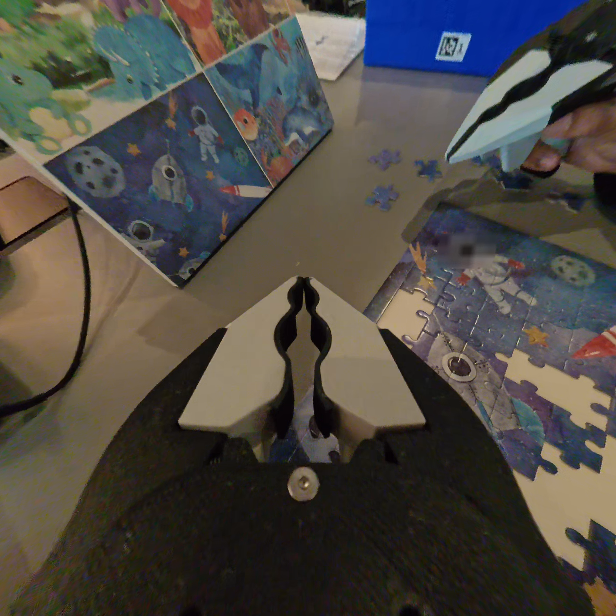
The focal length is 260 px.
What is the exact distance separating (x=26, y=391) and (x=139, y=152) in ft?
0.629

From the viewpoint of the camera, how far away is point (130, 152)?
18.6cm

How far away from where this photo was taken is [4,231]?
26.9 centimetres

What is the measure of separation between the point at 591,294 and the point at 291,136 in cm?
32.1

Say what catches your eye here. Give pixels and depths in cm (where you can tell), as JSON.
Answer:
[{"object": "partly built space jigsaw puzzle", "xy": [493, 320], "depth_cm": 20.4}, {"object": "blue crate", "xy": [466, 33], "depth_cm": 37.1}, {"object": "puzzle box", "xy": [160, 166], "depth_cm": 20.1}, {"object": "black cable", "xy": [86, 275]}]

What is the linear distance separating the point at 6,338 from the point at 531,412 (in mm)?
393

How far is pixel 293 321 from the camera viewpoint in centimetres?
10.5

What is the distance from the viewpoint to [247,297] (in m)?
0.221

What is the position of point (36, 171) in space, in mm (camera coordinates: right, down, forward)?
(-335, -168, 318)

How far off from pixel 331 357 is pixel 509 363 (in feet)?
0.567

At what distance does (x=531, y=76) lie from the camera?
193 millimetres

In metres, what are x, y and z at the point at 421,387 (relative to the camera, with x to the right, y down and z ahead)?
(0.033, 0.023, 0.075)

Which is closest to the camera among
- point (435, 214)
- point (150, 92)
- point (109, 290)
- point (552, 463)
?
point (552, 463)

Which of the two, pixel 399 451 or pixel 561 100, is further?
pixel 561 100

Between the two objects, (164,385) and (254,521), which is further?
(164,385)

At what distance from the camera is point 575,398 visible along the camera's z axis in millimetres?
173

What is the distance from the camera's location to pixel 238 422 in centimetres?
6.5

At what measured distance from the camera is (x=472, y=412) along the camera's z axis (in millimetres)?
68
